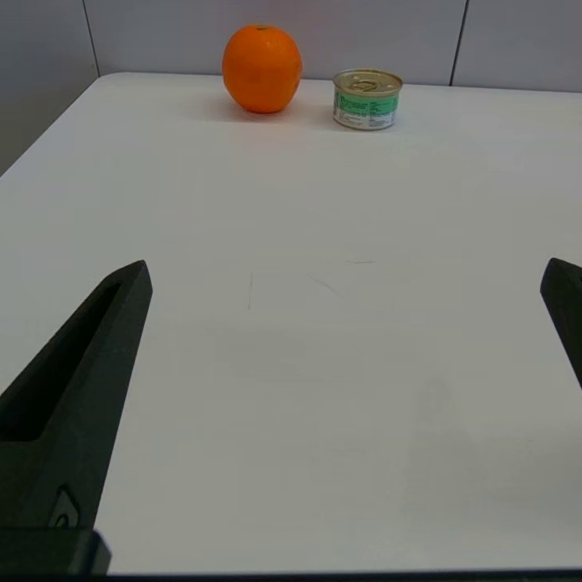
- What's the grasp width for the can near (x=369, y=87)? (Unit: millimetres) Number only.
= 59
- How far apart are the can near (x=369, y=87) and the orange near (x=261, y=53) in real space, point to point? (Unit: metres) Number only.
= 0.102
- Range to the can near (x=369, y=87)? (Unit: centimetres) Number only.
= 47.8
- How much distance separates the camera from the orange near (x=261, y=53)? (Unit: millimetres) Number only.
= 464
